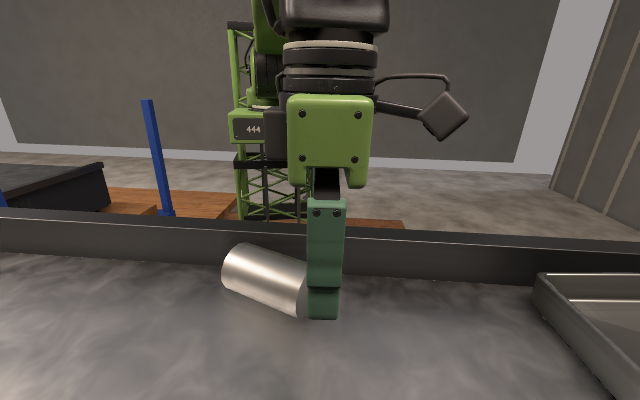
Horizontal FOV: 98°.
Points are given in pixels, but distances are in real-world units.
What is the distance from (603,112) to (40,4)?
7.94 m

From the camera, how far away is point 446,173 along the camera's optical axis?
4106 millimetres

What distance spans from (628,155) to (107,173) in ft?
19.19

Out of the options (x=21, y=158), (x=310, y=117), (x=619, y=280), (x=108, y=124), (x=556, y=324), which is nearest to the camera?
(x=310, y=117)

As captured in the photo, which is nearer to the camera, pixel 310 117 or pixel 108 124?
pixel 310 117

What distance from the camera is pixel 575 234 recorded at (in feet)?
7.88

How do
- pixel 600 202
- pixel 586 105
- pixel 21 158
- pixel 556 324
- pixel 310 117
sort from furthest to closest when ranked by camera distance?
pixel 21 158, pixel 586 105, pixel 600 202, pixel 556 324, pixel 310 117

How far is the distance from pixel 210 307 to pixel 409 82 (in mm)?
4870

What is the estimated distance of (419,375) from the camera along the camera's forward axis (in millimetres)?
294

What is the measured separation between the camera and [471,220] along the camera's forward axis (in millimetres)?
2617

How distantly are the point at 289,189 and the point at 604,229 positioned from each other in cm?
306.4

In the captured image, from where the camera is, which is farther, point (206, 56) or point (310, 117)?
point (206, 56)

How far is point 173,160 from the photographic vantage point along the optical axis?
444.2 cm

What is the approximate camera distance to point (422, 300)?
1.312 ft

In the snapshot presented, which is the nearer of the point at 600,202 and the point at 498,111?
the point at 600,202

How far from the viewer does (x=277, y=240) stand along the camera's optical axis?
17.13 inches

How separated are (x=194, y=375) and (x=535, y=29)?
574.0 cm

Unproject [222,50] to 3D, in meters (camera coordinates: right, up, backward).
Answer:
(-1.591, 2.440, -4.525)

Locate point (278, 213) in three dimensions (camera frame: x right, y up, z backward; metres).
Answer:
(-0.161, -0.053, -1.079)

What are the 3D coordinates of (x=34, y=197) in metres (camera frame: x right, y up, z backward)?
(-1.144, 0.010, -1.111)

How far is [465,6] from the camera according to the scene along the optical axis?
406.7 centimetres

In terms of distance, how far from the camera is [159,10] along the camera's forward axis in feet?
14.37

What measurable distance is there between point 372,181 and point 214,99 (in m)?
3.16
